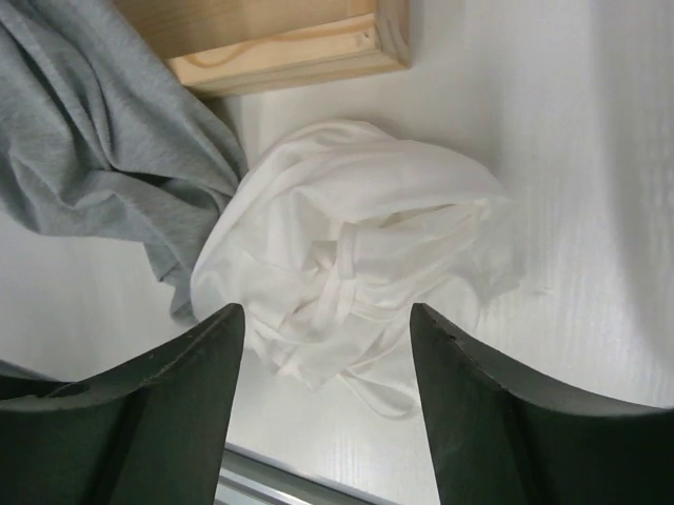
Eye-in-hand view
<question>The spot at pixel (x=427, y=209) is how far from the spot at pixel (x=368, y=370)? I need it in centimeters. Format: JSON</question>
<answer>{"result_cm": 13.1}</answer>
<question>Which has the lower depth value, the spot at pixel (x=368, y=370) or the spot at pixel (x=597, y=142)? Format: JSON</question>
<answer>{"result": "spot at pixel (x=597, y=142)"}</answer>
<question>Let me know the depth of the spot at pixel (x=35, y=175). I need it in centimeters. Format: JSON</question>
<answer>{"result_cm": 28.0}</answer>
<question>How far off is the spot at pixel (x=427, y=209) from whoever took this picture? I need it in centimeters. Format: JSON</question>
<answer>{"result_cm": 21.9}</answer>
